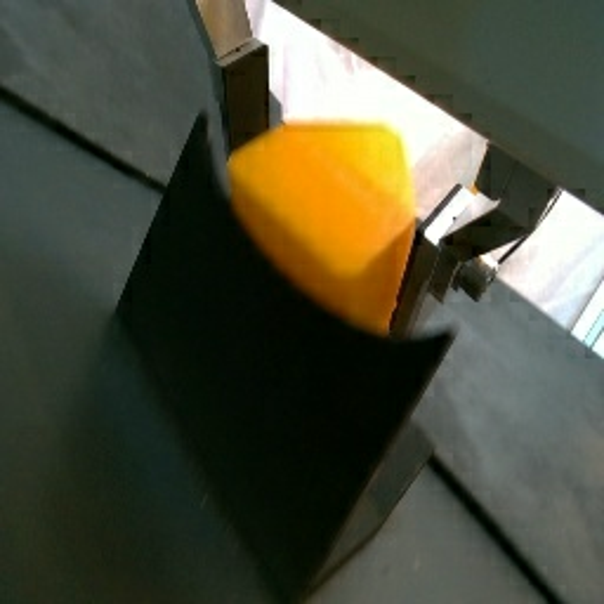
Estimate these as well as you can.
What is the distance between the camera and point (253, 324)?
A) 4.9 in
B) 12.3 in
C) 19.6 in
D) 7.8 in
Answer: A
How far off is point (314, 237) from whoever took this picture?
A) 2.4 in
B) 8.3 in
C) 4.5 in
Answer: C
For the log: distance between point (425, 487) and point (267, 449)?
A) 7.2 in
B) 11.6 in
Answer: A
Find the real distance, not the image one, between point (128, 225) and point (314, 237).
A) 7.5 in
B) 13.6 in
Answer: A
